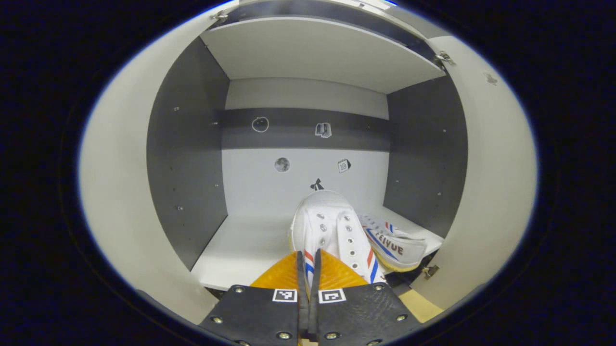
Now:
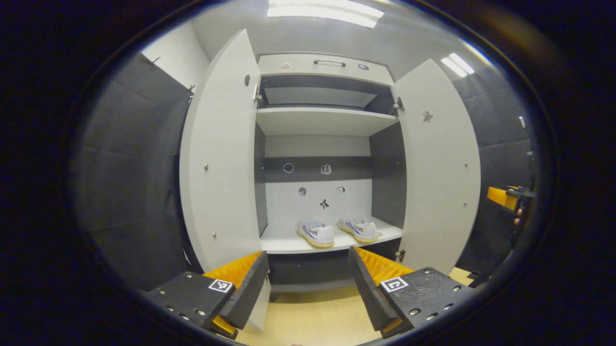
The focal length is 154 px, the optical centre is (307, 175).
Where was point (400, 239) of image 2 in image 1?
[437, 251]
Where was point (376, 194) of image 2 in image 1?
[396, 175]
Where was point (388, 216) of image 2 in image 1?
[414, 211]
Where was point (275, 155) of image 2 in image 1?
[242, 105]
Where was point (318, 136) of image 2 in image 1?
[315, 79]
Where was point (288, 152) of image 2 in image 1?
[263, 98]
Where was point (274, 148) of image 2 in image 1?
[240, 96]
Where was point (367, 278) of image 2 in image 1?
on the gripper
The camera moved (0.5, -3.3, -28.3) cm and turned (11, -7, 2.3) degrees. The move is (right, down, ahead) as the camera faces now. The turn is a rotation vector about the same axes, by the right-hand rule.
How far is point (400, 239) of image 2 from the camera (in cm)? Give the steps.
Same point in image 1: (437, 251)
Lens distortion: too large to triangulate
Depth by eye ≈ 43.0 cm
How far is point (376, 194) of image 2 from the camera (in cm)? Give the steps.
Same point in image 1: (396, 175)
Lens distortion: too large to triangulate
Depth by eye ≈ 65.1 cm
